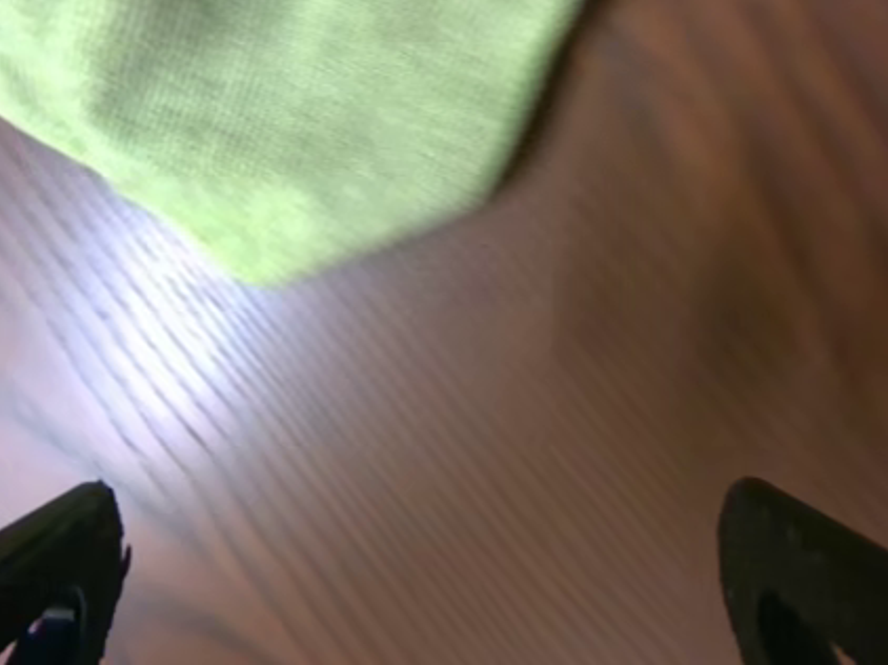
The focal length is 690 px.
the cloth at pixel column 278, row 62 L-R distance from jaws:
left 3.3 centimetres
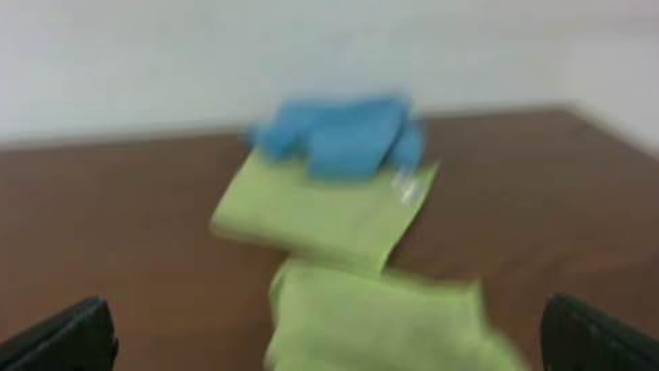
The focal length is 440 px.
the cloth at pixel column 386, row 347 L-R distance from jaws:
right 4.1 centimetres
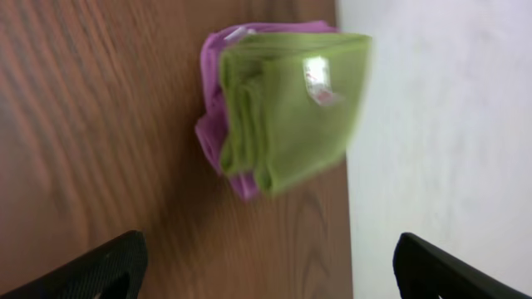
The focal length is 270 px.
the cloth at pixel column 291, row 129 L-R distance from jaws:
right 1.9 centimetres
